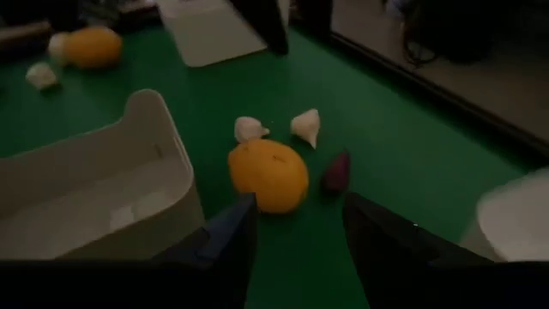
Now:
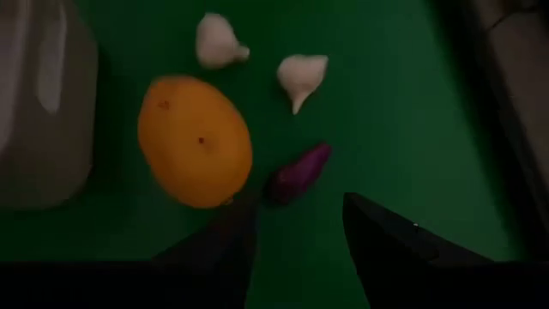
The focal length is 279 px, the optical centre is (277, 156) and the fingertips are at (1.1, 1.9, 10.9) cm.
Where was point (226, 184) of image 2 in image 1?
[298, 185]
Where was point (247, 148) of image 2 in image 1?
[302, 163]
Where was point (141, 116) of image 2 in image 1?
[232, 161]
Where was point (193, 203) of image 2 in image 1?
[278, 208]
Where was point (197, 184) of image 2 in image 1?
[284, 182]
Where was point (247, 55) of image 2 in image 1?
[268, 132]
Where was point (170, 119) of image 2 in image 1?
[252, 153]
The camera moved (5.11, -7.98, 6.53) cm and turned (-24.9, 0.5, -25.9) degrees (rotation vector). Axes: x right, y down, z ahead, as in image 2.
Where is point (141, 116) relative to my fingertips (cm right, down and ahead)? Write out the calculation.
Same point in image 1: (232, 161)
Lens distortion: small
Corrected for the turn = (232, 161) rotated by (24.9, -0.5, 25.9) degrees = (257, 13)
Disparity in x = 257 − 141 = 116 px
Pixels from centre = 257 − 277 = -20 px
Depth = (focal length × move right − pixels from centre × move ahead) / disparity = (279 × 5.11 − (-20) × 6.53) / 116 = (1425.69 − (-130.6)) / 116 = 1556.29 / 116 = 13.4 cm
Right of the camera = (x − centre x) × depth / focal length = (141 − 277) × 13.4 / 279 = -6.5 cm
Down from the camera = (y − centre y) × depth / focal length = (116 − 156) × 13.4 / 279 = -1.9 cm
From the fingertips = (right, down, depth) − fingertips = (-6.5, -1.9, 13.4) − (1.1, 1.9, 10.9) = (-7.6, -3.8, 2.5) cm
Would closing now pinch that exact spot? no
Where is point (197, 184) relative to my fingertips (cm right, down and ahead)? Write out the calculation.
Same point in image 1: (284, 182)
Lens distortion: small
Corrected for the turn = (284, 182) rotated by (24.9, -0.5, 25.9) degrees = (298, 61)
Disparity in y = 61 − 184 = -123 px
Pixels from centre = 61 − 156 = -95 px
Depth = (focal length × move down − pixels from centre × move ahead) / disparity = (279 × (-7.98) − (-95) × 6.53) / (-123) = (-2226.42 − (-620.35)) / (-123) = -1606.07 / (-123) = 13.1 cm
Right of the camera = (x − centre x) × depth / focal length = (197 − 277) × 13.1 / 279 = -3.8 cm
Down from the camera = (y − centre y) × depth / focal length = (184 − 156) × 13.1 / 279 = 1.3 cm
From the fingertips = (right, down, depth) − fingertips = (-3.8, 1.3, 13.1) − (1.1, 1.9, 10.9) = (-4.9, -0.6, 2.2) cm
Would closing now pinch that exact spot? no
